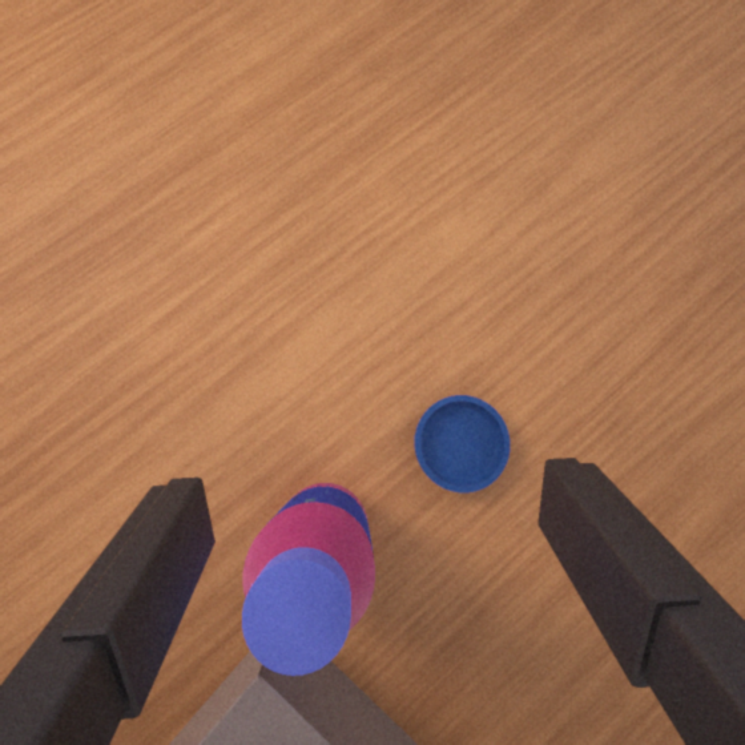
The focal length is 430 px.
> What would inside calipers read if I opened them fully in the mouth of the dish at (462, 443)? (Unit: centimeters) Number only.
4.5
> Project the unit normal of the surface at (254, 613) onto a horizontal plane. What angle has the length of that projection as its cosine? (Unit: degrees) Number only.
90
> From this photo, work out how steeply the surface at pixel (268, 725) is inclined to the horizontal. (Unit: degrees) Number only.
0
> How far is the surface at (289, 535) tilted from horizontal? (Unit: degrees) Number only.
65
